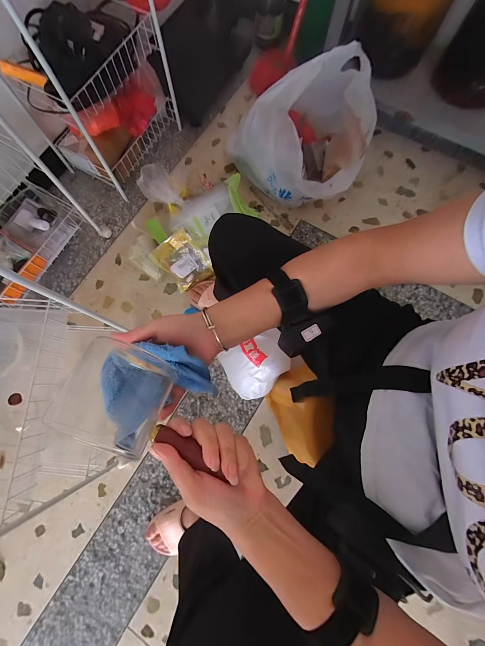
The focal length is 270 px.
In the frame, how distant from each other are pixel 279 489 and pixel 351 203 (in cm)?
96.9

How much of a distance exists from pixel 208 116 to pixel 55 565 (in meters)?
1.604

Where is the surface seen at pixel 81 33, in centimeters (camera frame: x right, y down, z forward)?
(-40.0, -71.2, 63.1)

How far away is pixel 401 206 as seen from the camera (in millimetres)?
1035

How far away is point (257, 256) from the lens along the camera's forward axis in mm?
433

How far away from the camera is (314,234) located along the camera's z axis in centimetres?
98.0

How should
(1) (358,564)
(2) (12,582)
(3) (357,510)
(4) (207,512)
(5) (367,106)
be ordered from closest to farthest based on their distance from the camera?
(4) (207,512) < (1) (358,564) < (3) (357,510) < (2) (12,582) < (5) (367,106)

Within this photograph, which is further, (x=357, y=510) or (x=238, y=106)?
(x=238, y=106)

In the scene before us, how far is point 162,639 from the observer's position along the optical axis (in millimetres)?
677

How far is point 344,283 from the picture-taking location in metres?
0.342

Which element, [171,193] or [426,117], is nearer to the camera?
[171,193]

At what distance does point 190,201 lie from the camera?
33.79 inches

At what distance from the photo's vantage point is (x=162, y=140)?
3.424 ft

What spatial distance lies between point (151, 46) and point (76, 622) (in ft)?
5.208

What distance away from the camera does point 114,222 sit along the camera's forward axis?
0.956 m

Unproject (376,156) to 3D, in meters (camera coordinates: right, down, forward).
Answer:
(0.523, -0.669, 1.124)

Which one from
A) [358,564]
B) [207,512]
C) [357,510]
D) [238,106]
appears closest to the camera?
[207,512]

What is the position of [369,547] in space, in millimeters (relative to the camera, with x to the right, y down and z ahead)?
(138, 248, 321)

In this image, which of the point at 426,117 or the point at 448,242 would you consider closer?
the point at 448,242

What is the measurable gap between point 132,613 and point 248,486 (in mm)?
749

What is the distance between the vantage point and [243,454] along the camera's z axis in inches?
10.93

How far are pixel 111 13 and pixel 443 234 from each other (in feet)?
3.658

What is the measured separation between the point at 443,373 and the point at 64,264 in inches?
41.73
